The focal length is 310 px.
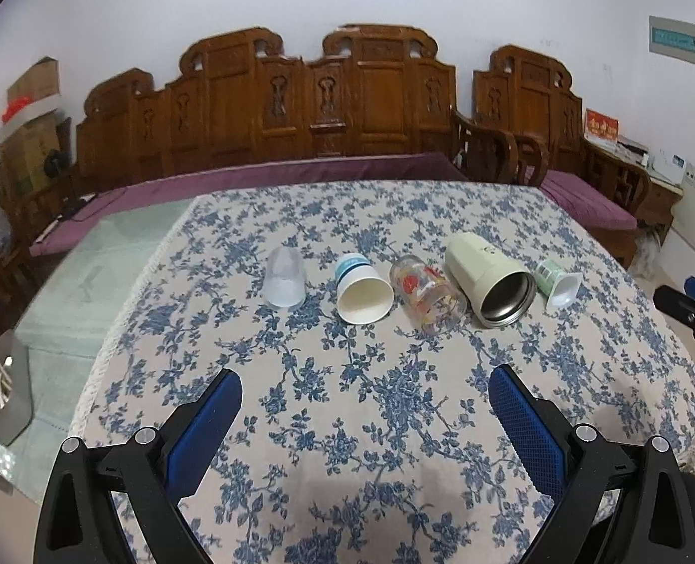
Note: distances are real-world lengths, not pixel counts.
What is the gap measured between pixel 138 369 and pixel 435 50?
1.558 metres

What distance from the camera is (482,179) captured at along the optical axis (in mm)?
1006

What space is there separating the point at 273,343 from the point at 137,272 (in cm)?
35.4

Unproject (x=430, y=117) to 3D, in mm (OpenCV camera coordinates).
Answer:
(376, -766, 1251)

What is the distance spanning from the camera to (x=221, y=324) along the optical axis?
1.304 feet

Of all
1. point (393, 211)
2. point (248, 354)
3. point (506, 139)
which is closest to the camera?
point (248, 354)

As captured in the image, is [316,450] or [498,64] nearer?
[316,450]

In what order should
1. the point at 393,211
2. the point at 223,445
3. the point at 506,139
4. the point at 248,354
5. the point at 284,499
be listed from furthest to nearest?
the point at 506,139 → the point at 393,211 → the point at 248,354 → the point at 223,445 → the point at 284,499

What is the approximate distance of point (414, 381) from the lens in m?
0.325

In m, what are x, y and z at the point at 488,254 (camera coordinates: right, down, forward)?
(0.185, -0.037, 0.376)

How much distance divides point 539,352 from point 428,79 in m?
1.326

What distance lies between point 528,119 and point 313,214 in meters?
1.354

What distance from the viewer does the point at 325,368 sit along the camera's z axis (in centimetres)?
34.1

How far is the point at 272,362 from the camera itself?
1.145 ft

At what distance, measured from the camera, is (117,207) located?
3.485 ft

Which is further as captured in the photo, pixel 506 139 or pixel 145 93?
pixel 145 93

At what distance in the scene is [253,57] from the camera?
1093 mm

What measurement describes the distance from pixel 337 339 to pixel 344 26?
4.555 ft

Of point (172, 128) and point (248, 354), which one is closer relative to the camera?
point (248, 354)

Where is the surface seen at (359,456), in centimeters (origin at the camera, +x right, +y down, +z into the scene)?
(0.9, 16.6, 26.0)

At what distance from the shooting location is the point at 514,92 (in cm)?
116.1

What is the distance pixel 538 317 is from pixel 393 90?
123.0cm

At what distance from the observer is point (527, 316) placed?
1.272 feet
